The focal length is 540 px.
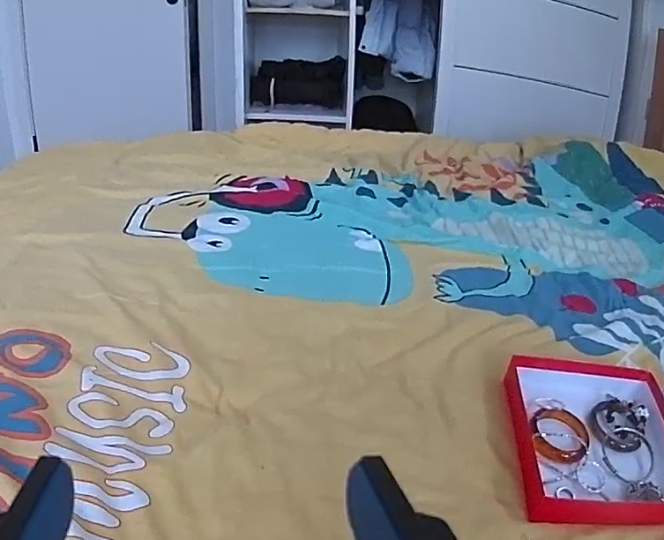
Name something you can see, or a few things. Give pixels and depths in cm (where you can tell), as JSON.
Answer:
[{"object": "shallow red box", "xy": [519, 434], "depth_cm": 51.8}, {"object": "dark bangle", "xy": [615, 415]}]

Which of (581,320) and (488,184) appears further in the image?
(488,184)

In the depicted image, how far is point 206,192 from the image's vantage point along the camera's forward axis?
3.378 ft

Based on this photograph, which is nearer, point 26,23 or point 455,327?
point 455,327

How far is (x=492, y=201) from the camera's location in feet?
3.646

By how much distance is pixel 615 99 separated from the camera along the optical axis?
5.809 ft

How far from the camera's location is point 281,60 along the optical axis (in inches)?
81.99

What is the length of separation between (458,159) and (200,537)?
1.166 meters

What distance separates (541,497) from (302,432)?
24.1 cm

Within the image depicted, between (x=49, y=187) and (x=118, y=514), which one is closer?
(x=118, y=514)

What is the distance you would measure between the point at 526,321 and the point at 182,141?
39.08 inches

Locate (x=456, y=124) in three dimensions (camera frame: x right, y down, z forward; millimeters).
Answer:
(442, -497, 1795)

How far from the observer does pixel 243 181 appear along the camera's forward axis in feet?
3.605

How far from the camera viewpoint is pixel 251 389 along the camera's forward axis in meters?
0.562

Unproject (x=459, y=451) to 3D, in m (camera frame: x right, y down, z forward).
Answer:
(0.134, 0.176, 0.513)

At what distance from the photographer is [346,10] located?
66.87 inches

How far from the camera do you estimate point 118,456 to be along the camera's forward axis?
0.441m

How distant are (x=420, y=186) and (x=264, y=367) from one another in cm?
67.2
